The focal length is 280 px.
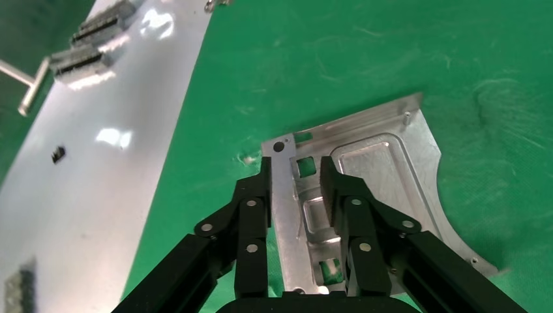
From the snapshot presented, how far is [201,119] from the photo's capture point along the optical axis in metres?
0.26

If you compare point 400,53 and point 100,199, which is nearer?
point 400,53

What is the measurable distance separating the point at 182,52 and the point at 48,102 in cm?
32.9

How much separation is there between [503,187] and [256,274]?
16.4 centimetres

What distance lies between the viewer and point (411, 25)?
0.23 metres

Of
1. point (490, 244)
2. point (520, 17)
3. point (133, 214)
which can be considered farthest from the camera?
point (133, 214)

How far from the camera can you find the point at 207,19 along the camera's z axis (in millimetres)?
513

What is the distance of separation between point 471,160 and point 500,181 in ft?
0.06

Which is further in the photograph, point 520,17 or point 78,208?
point 78,208

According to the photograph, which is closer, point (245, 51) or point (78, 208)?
point (245, 51)

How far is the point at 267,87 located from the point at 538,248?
0.21 meters

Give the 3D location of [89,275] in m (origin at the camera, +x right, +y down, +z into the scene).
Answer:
(-0.266, 0.163, 0.398)

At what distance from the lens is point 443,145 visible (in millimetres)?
188

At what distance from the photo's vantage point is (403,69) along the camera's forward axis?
0.714 ft

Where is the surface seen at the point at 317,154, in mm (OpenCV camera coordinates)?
(30, -4, 208)

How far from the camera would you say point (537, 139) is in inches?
6.76

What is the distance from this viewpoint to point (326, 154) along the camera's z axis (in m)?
0.21

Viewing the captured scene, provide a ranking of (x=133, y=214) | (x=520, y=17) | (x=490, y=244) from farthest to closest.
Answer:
(x=133, y=214) → (x=520, y=17) → (x=490, y=244)

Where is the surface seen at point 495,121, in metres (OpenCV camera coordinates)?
(0.142, -0.025, 0.183)

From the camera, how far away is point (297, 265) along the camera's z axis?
17.7 cm

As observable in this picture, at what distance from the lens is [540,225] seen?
0.16 meters

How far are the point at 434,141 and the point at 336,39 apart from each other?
124 millimetres

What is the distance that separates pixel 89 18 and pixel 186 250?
0.76m
